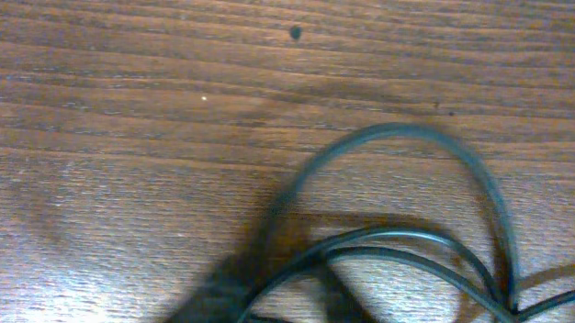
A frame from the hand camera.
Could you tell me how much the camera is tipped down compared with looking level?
Around 84°.
